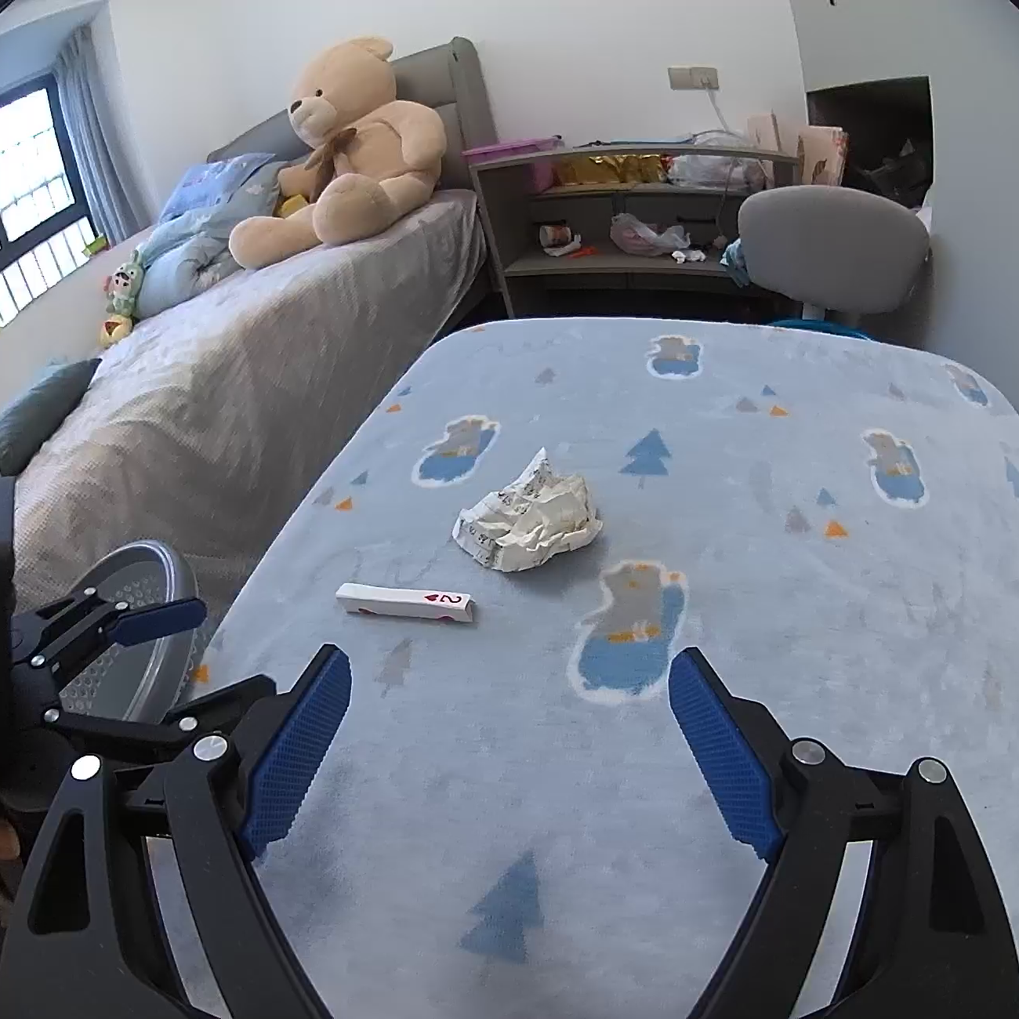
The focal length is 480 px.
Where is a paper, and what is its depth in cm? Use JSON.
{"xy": [542, 514], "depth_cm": 25.5}
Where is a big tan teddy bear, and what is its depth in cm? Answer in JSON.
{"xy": [373, 168], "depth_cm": 114.5}
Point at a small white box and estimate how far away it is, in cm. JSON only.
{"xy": [364, 600], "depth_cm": 27.4}
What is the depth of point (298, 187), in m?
1.31
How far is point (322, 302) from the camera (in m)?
0.84
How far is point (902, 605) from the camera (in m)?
0.21
